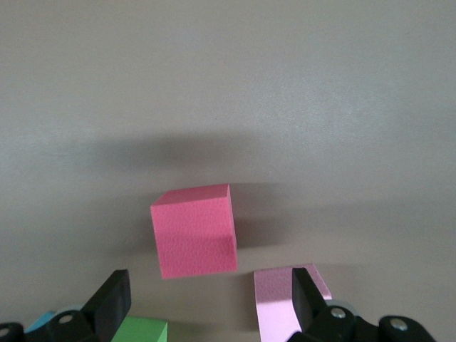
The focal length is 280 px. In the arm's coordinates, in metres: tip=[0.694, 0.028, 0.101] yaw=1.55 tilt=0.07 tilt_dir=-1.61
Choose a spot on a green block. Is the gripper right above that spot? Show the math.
Green block: at (137, 329)
Going straight down, the gripper lands at: (219, 242)
Gap right in the image ≈ -0.086 m
Gap up in the image ≈ -0.107 m
Image right, in the arm's axes = (cos(yaw), sin(yaw)) = (cos(1.55), sin(1.55)) = (0.021, 1.000)
Image up, in the arm's axes = (-sin(yaw), cos(yaw)) = (-1.000, 0.021)
Move = gap right · image right + gap up · image up = -0.086 · (0.021, 1.000) + (-0.107) · (-1.000, 0.021) = (0.105, -0.088) m
Goal = tip + move = (0.694, 0.028) + (0.105, -0.088) = (0.799, -0.060) m
Length of the move = √(0.105² + (-0.088)²) = 0.137 m
Lined up (within 0.02 m)? 0.137 ≥ 0.02, so no
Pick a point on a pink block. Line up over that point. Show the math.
Pink block: at (192, 219)
Going straight down, the gripper lands at: (219, 242)
Gap right in the image ≈ -0.019 m
Gap up in the image ≈ 0.018 m
Image right, in the arm's axes = (cos(yaw), sin(yaw)) = (cos(1.55), sin(1.55)) = (0.021, 1.000)
Image up, in the arm's axes = (-sin(yaw), cos(yaw)) = (-1.000, 0.021)
Move = gap right · image right + gap up · image up = -0.019 · (0.021, 1.000) + 0.018 · (-1.000, 0.021) = (-0.018, -0.019) m
Goal = tip + move = (0.694, 0.028) + (-0.018, -0.019) = (0.676, 0.009) m
Length of the move = √((-0.018)² + (-0.019)²) = 0.026 m
Lined up before moving (within 0.02 m)? 0.026 ≥ 0.02, so no
